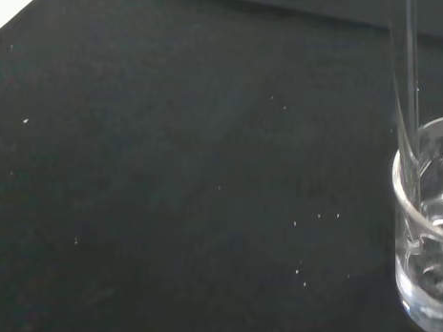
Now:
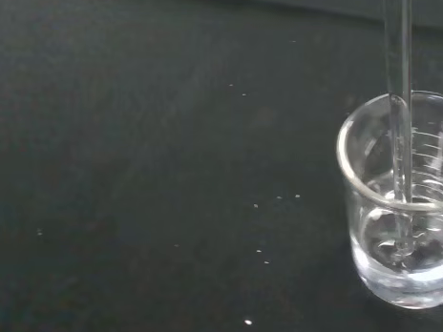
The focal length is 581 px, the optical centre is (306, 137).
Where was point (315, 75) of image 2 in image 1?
[359, 90]
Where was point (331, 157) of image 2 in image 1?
[374, 176]
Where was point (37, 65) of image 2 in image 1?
[80, 69]
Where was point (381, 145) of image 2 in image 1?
[434, 168]
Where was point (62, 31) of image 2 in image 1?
[105, 36]
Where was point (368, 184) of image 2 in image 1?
[419, 210]
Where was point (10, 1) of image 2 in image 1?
[55, 4]
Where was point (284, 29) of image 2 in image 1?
[327, 41]
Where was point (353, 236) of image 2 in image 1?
[399, 262]
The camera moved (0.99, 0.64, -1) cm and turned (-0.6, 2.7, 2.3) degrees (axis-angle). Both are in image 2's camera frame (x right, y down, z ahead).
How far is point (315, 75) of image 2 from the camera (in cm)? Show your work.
Same point in image 1: (359, 90)
Lens distortion: small
Without the rotation = (359, 90) rotated by (0.6, -2.7, -2.3) degrees = (329, 82)
Parallax in x = 329 - 315 = 14 px
Pixels from centre = 329 - 306 = 23 px
Depth = (focal length * move right - pixels from centre * move ahead) / parallax = (581 * 0.99 - 23 * (-1)) / 14 = (575.19 - (-23)) / 14 = 598.19 / 14 = 42.7 cm
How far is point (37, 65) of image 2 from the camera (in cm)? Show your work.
Same point in image 1: (80, 69)
Lens distortion: small
Without the rotation = (80, 69) rotated by (0.6, -2.7, -2.3) degrees = (45, 71)
Parallax in x = 45 - 37 = 8 px, too small to triangulate
Depth ~ 46.8 cm
